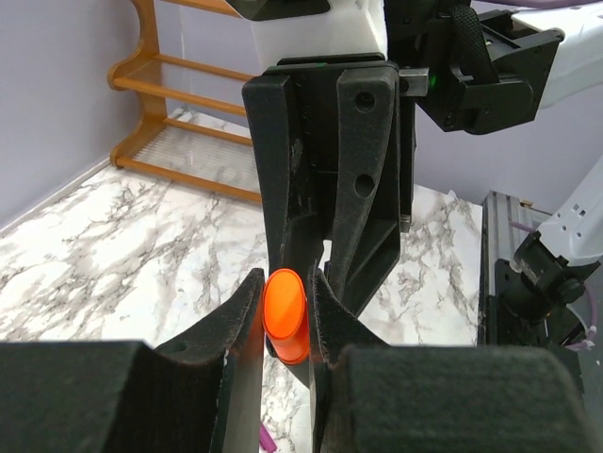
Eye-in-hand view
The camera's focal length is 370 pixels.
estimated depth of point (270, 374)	45.7 cm
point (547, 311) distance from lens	55.0 cm
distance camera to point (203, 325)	9.0 cm
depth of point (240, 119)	85.5 cm
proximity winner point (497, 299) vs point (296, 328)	Point (296, 328)
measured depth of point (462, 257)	65.7 cm
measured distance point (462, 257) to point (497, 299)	9.9 cm
